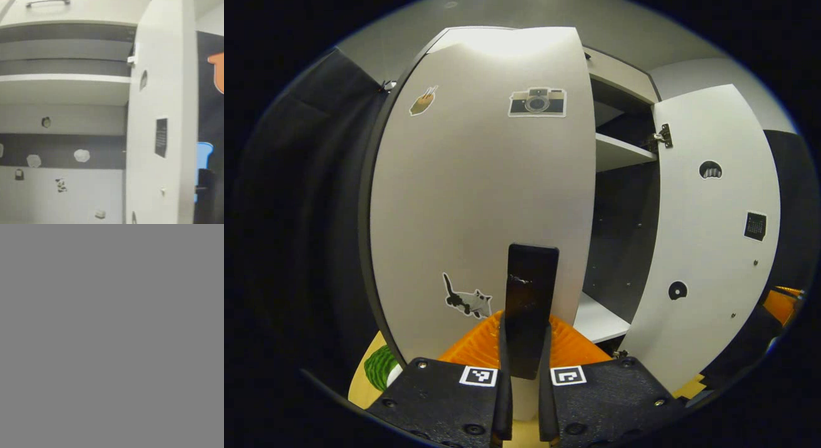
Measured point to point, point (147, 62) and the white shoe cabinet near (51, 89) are 287 millimeters apart.
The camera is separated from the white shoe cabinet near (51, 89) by 512 millimeters.
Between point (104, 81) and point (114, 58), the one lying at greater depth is point (114, 58).
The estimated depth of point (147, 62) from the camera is 309 millimeters.
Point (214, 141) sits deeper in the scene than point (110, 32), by 400 millimeters.
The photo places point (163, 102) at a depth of 208 millimeters.
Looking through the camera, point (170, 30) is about 217 millimeters away.
